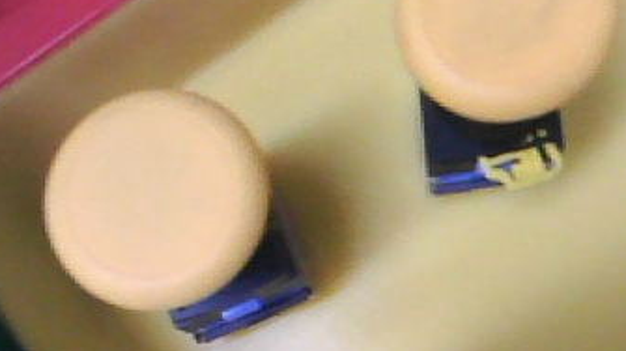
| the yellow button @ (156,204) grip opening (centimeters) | 3.8 |
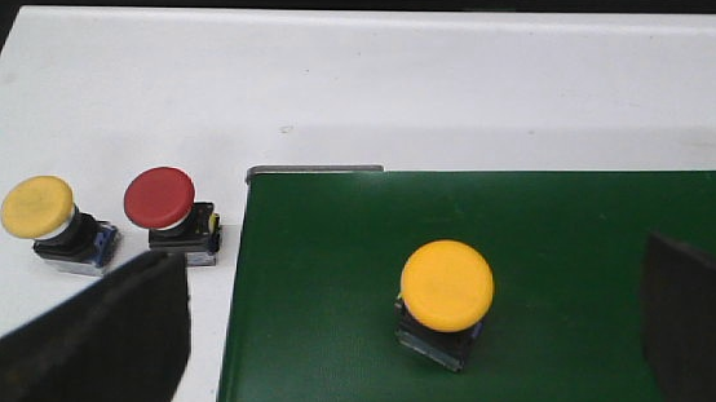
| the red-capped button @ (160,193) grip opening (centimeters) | 3.7 |
